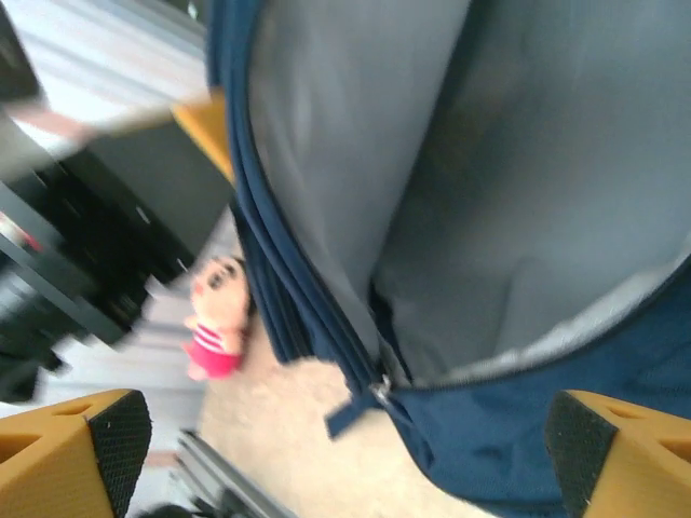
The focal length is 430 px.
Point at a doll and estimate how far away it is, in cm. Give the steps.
Pixel: (221, 302)
Endpoints: (207, 378), (227, 257)
Apparent size = √((227 - 207)² + (378 - 257)²) = 123 px
Physical size ≈ 17.7 cm
Distance from the camera = focal length · physical size / apparent size = 430 · 17.7 / 123 = 61.9 cm
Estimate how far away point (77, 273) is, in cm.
13.9
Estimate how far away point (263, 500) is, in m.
0.513
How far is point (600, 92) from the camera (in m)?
0.248
